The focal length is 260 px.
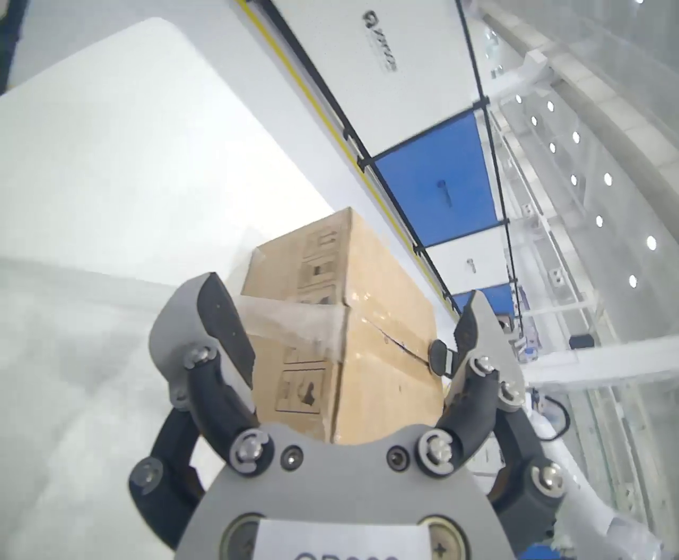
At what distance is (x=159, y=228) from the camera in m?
0.262

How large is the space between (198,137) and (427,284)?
3.338 meters

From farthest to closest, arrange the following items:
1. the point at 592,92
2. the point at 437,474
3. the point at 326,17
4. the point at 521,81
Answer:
the point at 521,81, the point at 592,92, the point at 326,17, the point at 437,474

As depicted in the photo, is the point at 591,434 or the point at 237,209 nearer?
the point at 237,209

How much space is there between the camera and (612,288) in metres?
4.893

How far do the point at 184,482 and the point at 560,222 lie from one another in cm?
760.2

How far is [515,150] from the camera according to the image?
6049 millimetres

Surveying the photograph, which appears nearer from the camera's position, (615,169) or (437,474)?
(437,474)

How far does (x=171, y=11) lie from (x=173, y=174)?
1454mm

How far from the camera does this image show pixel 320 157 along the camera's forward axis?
1846mm

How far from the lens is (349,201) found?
6.799 feet

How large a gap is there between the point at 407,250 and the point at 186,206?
9.410 feet

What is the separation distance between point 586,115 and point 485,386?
7330 mm

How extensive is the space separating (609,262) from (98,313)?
24.424ft

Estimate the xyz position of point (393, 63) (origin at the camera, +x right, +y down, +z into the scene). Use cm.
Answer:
(34.1, -153.8, 173.1)

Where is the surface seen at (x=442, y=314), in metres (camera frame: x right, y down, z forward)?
(1.402, 0.497, 3.662)

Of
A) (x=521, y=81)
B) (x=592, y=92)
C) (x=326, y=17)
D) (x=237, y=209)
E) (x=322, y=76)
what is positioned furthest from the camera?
(x=521, y=81)

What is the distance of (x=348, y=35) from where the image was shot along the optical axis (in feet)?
5.327

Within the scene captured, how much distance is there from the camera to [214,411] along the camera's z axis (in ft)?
0.218

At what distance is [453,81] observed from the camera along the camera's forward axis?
1776mm

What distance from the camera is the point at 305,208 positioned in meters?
0.493

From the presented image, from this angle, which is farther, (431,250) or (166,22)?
(431,250)

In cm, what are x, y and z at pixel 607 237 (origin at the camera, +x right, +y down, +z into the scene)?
(547.6, -89.1, 494.2)
